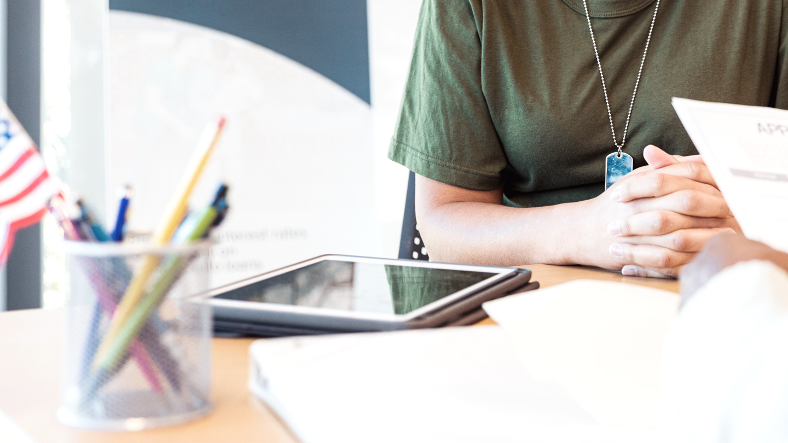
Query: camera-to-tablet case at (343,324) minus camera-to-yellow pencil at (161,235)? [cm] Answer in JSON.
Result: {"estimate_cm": 11.0}
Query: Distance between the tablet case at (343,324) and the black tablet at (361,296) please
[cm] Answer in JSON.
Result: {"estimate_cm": 7.8}
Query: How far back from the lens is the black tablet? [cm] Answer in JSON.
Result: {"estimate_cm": 77.3}
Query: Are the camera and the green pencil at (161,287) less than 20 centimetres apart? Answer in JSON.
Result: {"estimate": false}
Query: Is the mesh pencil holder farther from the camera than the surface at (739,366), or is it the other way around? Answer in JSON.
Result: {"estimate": "mesh pencil holder"}
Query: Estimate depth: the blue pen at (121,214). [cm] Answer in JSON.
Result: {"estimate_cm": 58.5}
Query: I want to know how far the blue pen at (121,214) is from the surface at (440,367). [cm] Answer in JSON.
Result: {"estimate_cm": 21.0}
